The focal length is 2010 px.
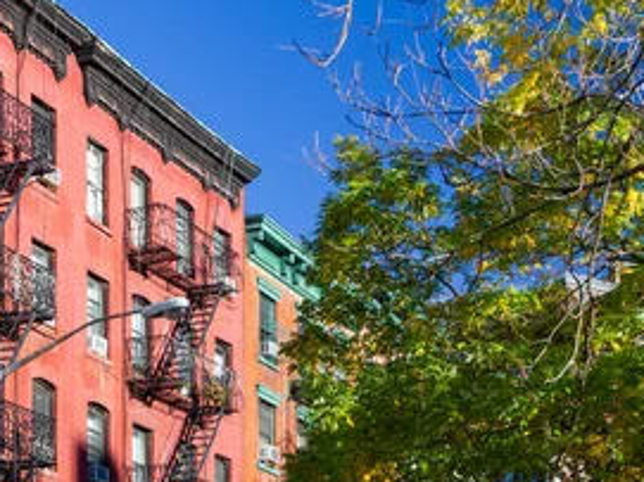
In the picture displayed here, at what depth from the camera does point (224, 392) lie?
5230 cm

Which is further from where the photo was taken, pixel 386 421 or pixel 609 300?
pixel 386 421

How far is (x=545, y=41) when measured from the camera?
525 inches

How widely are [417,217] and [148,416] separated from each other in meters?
25.4

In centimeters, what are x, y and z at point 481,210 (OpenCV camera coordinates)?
(177, -34, 2247)

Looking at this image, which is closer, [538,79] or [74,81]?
[538,79]

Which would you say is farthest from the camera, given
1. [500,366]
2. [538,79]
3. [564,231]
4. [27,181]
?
[27,181]

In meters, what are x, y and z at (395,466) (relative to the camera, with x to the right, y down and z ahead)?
(0.96, 2.94, 26.21)

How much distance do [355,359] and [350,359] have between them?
4.0 inches

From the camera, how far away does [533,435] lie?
2401 cm

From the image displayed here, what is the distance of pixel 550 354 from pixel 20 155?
21.6 meters

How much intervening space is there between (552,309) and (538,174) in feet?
12.9

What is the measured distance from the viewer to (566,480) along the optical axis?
26787 mm

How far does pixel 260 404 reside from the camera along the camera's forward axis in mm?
59762

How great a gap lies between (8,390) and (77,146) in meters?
7.09

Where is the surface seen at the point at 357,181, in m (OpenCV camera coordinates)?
(0.46, -0.77, 26.19)

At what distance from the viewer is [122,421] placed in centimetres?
4853

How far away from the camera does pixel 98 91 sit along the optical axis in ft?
159

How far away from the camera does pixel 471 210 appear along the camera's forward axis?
23.0 meters

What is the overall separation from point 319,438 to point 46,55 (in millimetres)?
20586

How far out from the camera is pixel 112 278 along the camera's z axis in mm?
48537

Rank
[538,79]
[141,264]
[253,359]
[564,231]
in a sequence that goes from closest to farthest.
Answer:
[538,79] < [564,231] < [141,264] < [253,359]

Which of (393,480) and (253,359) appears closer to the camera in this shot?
(393,480)
